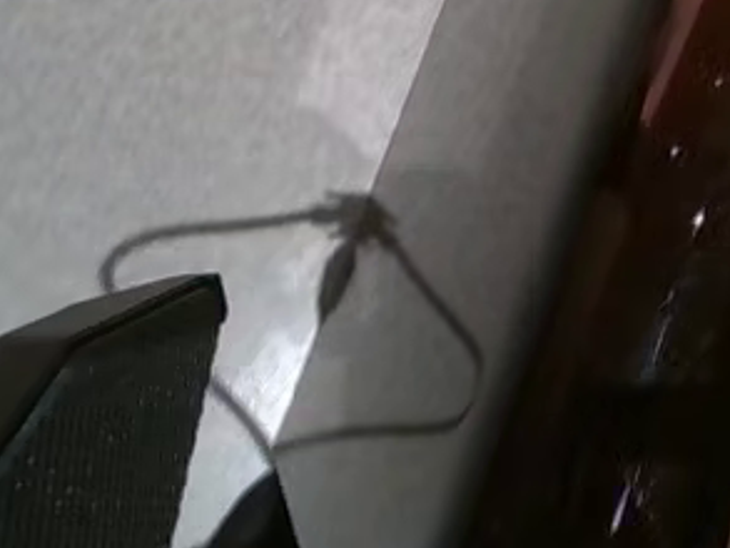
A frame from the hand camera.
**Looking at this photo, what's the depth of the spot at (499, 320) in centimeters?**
20.5 cm

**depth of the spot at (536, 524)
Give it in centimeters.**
18.2 cm

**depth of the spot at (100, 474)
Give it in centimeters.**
8.9 cm

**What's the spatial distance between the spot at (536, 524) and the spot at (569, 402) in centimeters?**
2.3 cm

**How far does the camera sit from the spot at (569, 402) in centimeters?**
18.3 cm

